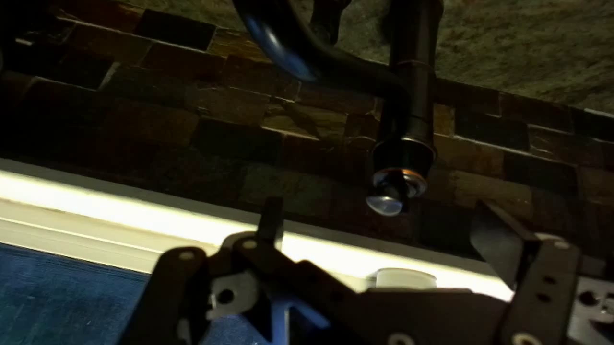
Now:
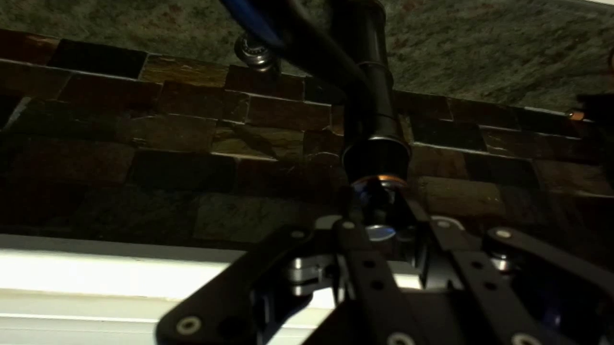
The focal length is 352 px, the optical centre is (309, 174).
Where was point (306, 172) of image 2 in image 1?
[343, 154]
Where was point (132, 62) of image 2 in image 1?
[202, 35]
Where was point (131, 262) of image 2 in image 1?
[189, 214]
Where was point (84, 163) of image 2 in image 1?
[158, 125]
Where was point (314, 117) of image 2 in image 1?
[360, 101]
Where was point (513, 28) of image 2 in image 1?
[581, 29]
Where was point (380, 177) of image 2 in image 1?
[403, 171]
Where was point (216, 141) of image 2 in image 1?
[267, 116]
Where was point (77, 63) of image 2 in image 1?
[157, 32]
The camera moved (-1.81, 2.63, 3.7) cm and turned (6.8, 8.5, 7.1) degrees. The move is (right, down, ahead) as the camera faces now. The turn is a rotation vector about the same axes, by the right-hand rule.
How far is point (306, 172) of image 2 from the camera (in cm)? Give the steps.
In image 1: (343, 154)
Lens distortion: small
Corrected for the turn = (343, 154) rotated by (-6.8, -8.5, -7.1) degrees = (291, 195)
Shift in y = 195 - 172 = 23 px
Pixels from centre = 195 - 174 = 21 px
Depth = (focal length * move down - pixels from centre * move ahead) / shift = (352 * 2.63 - 21 * 3.7) / 23 = (925.76 - 77.7) / 23 = 848.06 / 23 = 36.9 cm
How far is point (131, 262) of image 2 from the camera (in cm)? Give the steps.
In image 1: (189, 214)
Lens distortion: small
Corrected for the turn = (189, 214) rotated by (-6.8, -8.5, -7.1) degrees = (133, 281)
Shift in y = 281 - 262 = 19 px
Pixels from centre = 281 - 174 = 107 px
Depth = (focal length * move down - pixels from centre * move ahead) / shift = (352 * 2.63 - 107 * 3.7) / 19 = (925.76 - 395.9) / 19 = 529.86 / 19 = 27.9 cm
